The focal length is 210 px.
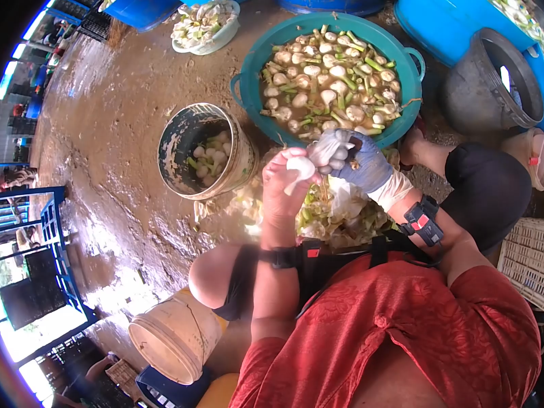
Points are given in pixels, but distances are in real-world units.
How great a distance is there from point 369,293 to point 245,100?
550 mm

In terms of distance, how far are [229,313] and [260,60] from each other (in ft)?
2.242

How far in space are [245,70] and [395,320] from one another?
673 millimetres

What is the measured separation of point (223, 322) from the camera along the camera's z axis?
699mm

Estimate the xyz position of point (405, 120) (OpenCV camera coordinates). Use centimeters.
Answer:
(35.7, -23.2, 44.7)

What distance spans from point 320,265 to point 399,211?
682mm

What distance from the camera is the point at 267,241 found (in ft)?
1.103

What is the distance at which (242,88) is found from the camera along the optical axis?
535 mm

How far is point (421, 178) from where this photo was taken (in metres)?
0.565

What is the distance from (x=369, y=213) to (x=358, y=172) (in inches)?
10.94

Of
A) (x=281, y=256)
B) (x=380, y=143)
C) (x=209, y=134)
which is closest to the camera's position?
(x=281, y=256)

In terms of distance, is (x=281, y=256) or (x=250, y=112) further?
(x=250, y=112)

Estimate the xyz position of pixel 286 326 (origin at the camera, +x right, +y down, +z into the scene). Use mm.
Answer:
(19, 201, 299)

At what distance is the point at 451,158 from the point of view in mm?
319

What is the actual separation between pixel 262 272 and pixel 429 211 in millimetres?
295

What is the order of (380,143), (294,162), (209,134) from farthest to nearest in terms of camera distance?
(209,134) → (380,143) → (294,162)

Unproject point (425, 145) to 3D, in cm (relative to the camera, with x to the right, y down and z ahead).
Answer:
(41.4, -16.4, 43.9)

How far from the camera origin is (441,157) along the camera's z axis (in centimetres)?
36.6

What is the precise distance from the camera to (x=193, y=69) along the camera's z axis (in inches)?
29.50

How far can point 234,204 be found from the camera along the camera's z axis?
72.5 cm

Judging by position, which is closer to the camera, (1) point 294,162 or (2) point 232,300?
(1) point 294,162

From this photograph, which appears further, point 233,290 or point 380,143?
point 380,143

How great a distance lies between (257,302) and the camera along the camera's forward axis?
33.0 centimetres
